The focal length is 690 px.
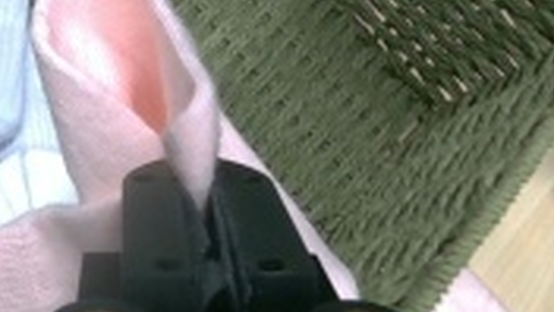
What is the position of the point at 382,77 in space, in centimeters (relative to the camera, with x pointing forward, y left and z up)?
(35.4, -4.9, 3.8)

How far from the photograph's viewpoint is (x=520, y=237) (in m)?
0.372

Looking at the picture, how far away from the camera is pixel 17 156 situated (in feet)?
0.775

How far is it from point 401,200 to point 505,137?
4.7cm

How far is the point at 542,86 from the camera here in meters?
0.265

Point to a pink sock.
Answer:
[130, 70]

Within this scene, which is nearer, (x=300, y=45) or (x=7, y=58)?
(x=7, y=58)

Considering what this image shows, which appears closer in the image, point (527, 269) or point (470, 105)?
point (470, 105)

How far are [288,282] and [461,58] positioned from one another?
0.857ft

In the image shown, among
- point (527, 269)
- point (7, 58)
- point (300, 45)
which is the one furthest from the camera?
point (527, 269)

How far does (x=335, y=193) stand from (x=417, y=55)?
0.246ft

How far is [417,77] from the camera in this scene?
0.349m

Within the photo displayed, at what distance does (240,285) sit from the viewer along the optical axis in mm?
83

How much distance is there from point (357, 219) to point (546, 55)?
95mm

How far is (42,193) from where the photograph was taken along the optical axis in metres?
0.240

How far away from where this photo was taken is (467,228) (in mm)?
211

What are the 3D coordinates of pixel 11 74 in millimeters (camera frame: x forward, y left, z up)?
(253, 103, 32)

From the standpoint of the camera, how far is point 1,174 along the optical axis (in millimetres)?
232
